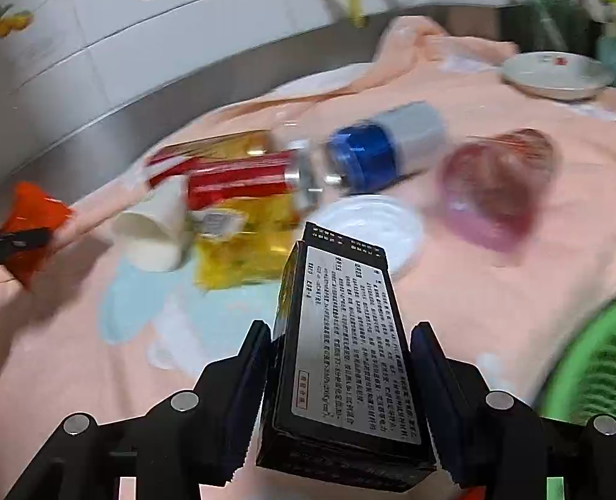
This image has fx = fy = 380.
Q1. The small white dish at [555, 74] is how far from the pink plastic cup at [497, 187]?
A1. about 37.4 cm

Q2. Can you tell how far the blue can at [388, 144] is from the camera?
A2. about 31.2 cm

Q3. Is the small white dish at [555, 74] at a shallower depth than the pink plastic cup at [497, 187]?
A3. nope

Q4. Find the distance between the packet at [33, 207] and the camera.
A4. about 28.9 cm

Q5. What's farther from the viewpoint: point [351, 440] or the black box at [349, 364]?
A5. the black box at [349, 364]

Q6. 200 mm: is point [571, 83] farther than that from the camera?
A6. yep

